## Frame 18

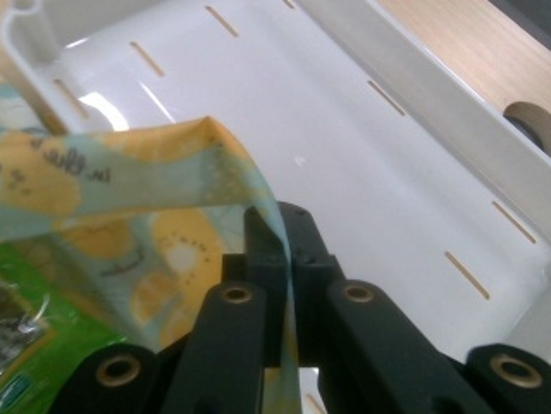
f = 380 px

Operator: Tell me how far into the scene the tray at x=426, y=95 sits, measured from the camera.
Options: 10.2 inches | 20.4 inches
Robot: 10.2 inches
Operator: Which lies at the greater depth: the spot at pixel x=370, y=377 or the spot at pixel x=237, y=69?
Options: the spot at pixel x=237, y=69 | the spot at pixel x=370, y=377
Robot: the spot at pixel x=237, y=69
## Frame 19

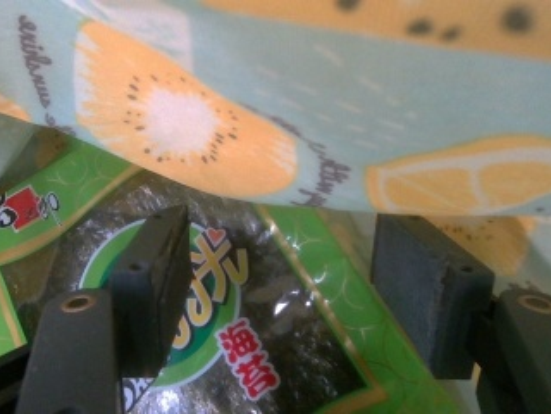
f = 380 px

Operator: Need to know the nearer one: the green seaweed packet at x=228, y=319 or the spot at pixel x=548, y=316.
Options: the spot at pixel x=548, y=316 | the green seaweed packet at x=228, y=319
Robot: the spot at pixel x=548, y=316
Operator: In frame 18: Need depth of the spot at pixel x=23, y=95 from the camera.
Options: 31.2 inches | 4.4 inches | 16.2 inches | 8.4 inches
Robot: 8.4 inches
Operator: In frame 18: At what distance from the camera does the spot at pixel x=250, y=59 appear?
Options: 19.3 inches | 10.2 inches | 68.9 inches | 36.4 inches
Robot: 10.2 inches
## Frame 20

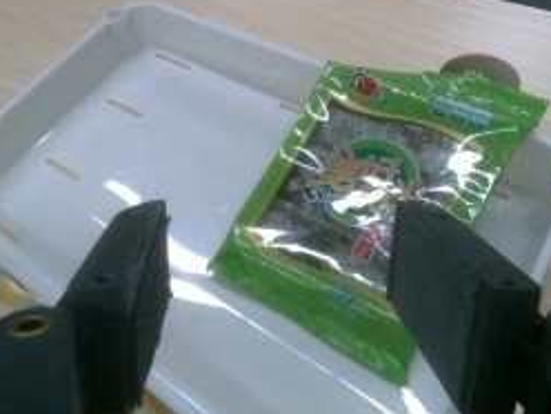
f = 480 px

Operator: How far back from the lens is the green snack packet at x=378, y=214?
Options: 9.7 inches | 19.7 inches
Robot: 9.7 inches
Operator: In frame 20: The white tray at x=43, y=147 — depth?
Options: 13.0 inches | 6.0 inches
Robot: 13.0 inches
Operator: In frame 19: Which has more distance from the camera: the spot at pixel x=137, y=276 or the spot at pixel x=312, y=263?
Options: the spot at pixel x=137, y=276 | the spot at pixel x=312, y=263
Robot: the spot at pixel x=312, y=263
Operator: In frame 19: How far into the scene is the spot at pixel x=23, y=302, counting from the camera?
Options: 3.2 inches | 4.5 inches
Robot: 4.5 inches
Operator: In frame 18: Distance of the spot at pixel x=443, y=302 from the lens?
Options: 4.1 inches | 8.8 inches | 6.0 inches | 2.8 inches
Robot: 8.8 inches
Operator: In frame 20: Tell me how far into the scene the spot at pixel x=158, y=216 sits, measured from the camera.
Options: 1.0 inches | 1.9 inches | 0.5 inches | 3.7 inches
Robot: 3.7 inches
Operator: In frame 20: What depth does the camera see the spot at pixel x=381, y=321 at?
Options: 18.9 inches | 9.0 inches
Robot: 9.0 inches
